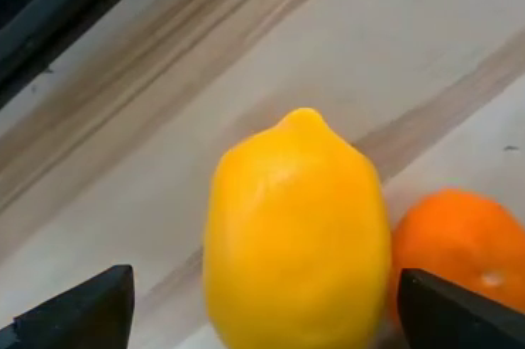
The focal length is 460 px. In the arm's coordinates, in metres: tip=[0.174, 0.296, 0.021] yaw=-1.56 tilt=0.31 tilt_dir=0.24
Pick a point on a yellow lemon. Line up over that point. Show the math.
Yellow lemon: at (298, 246)
Spot straight below the gripper: (277, 290)
Error right in the image ≈ 0.005 m
Error up in the image ≈ 0.012 m
Image right, in the arm's axes = (cos(yaw), sin(yaw)) = (cos(-1.56), sin(-1.56)) = (0.011, -1.000)
Image up, in the arm's axes = (-sin(yaw), cos(yaw)) = (1.000, 0.011)
Move = error right * image right + error up * image up = 0.005 * (0.011, -1.000) + 0.012 * (1.000, 0.011) = (0.012, -0.005) m
New position = tip + move = (0.174, 0.296) + (0.012, -0.005) = (0.186, 0.291) m
Distance to move = sqrt(0.012^2 + (-0.005)^2) = 0.013 m
Lined up to begin with (within 0.02 m)? 0.013 < 0.02, so yes
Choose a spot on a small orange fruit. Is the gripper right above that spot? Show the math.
Small orange fruit: at (468, 248)
Spot straight below the gripper: (277, 290)
Error right in the image ≈ 0.049 m
Error up in the image ≈ 0.009 m
Image right, in the arm's axes = (cos(yaw), sin(yaw)) = (cos(-1.56), sin(-1.56)) = (0.011, -1.000)
Image up, in the arm's axes = (-sin(yaw), cos(yaw)) = (1.000, 0.011)
Move = error right * image right + error up * image up = 0.049 * (0.011, -1.000) + 0.009 * (1.000, 0.011) = (0.010, -0.049) m
New position = tip + move = (0.174, 0.296) + (0.010, -0.049) = (0.184, 0.247) m
Distance to move = sqrt(0.010^2 + (-0.049)^2) = 0.050 m
Lined up (within 0.02 m)? 0.050 >= 0.02, so no
